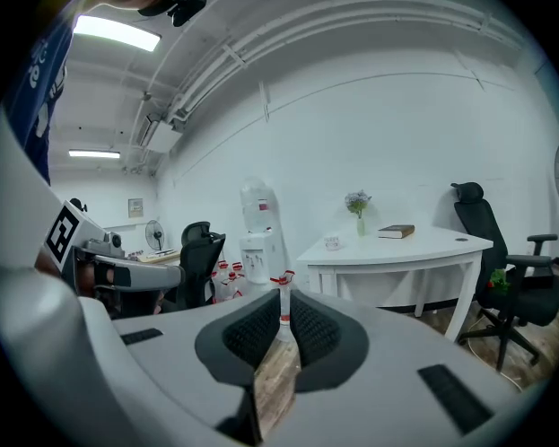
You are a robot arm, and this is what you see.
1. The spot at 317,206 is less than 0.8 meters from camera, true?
nope
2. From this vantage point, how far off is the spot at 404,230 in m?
0.63 meters.
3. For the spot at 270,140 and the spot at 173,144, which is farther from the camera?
The spot at 173,144 is deeper.
